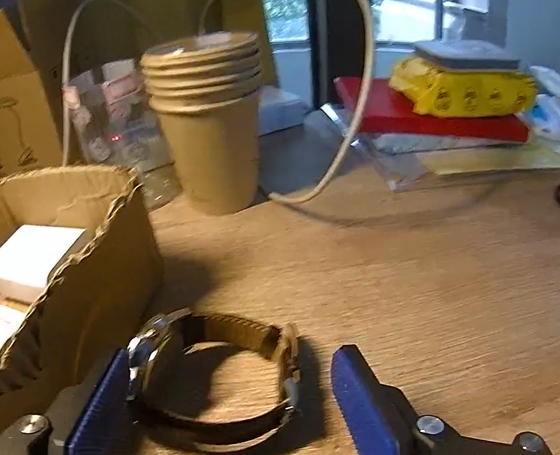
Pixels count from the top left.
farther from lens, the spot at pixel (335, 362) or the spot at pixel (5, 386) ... the spot at pixel (335, 362)
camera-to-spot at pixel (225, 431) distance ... 0.114 m
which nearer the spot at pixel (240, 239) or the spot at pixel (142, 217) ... the spot at pixel (142, 217)
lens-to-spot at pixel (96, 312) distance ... 0.133 m
